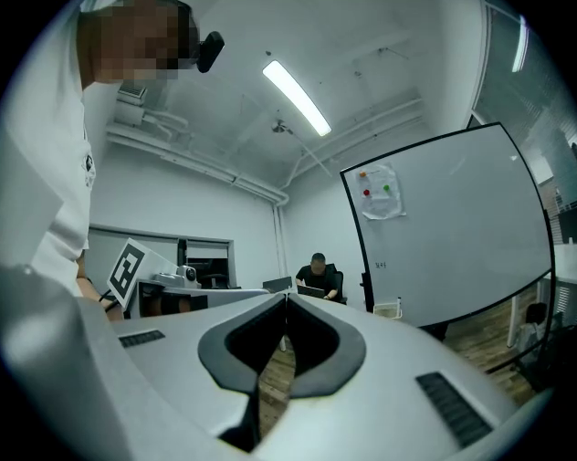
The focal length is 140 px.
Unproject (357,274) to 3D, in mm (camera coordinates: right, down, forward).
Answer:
(1261, 809, 2320)

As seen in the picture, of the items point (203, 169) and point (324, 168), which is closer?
point (203, 169)

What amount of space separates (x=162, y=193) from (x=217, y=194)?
3.116 ft

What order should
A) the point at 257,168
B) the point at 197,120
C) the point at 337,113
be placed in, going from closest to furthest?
the point at 197,120, the point at 337,113, the point at 257,168

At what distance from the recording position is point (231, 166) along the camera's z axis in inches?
86.15

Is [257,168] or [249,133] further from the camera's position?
[257,168]

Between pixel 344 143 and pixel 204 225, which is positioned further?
pixel 344 143

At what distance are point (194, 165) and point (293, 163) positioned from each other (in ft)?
7.449

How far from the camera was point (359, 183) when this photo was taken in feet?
2.230

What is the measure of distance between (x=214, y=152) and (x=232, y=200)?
1.033 m

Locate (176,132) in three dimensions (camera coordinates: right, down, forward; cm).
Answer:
(-175.6, -151.8, 151.9)

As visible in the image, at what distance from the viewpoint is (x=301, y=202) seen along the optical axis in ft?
10.638

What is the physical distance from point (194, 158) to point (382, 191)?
91.40 inches

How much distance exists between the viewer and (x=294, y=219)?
3316mm

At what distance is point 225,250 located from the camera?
2.349 meters

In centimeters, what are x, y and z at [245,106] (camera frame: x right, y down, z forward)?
(-70.2, -199.3, 170.3)

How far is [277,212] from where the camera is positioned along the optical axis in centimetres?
344.6

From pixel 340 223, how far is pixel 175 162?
9.869ft

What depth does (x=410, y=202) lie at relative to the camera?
0.522m

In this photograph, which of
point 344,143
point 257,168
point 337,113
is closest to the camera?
point 337,113

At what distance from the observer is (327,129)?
1.598 m

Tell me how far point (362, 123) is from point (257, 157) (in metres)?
2.284

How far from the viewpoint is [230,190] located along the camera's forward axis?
256.9 centimetres
